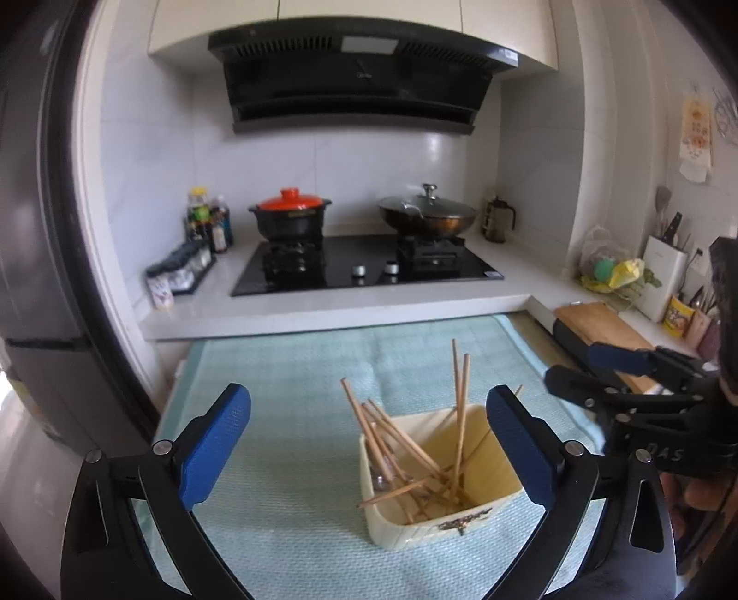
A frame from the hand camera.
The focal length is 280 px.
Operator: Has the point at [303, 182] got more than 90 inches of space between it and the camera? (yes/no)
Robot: No.
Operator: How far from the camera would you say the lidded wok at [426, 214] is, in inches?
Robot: 29.1 inches.
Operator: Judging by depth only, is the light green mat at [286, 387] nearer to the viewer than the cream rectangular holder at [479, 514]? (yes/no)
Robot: No.
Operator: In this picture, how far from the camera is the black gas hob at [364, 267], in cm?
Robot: 74.5 centimeters.
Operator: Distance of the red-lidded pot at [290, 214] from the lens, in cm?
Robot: 73.2 centimeters.
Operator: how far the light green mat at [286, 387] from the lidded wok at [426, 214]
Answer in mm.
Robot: 561 millimeters.
